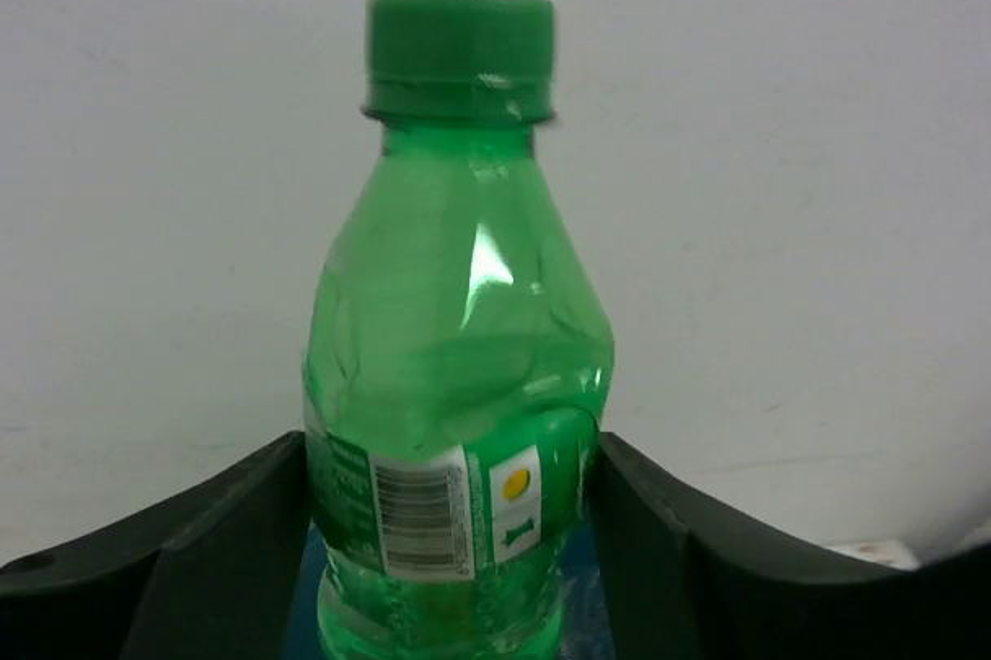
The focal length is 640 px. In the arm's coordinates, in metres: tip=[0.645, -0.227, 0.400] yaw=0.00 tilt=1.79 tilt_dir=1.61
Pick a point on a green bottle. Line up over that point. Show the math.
Green bottle: at (453, 352)
Spot straight below the gripper: (448, 445)
Offset right in the image ≈ -0.005 m
Offset up in the image ≈ -0.019 m (as if seen from straight overhead; perspective puts the point's pixel above the landing spot)
Image right, in the arm's axes = (cos(yaw), sin(yaw)) = (cos(0.00), sin(0.00)) = (1.000, 0.000)
Image up, in the arm's axes = (-sin(yaw), cos(yaw)) = (0.000, 1.000)
Move = offset right × image right + offset up × image up = -0.005 × (1.000, 0.000) + (-0.019) × (0.000, 1.000) = (-0.005, -0.019) m
New position = tip + move = (0.645, -0.227) + (-0.005, -0.019) = (0.640, -0.246) m
Distance to move = √((-0.005)² + (-0.019)²) = 0.01965 m
Lined up to begin with (within 0.02 m)? 0.01965 < 0.02, so yes
